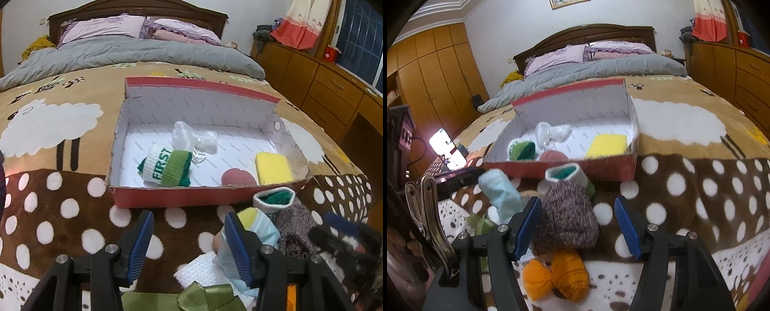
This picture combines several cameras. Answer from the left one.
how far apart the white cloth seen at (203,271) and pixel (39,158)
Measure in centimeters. 28.1 centimeters
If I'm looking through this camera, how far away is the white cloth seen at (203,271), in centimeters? 13.7 centimeters
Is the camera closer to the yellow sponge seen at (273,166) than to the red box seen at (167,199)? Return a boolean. False
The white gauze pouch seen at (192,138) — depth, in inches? 10.1 inches
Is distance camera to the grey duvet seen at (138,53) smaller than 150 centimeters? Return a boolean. True
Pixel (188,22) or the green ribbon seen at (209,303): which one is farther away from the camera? Pixel (188,22)
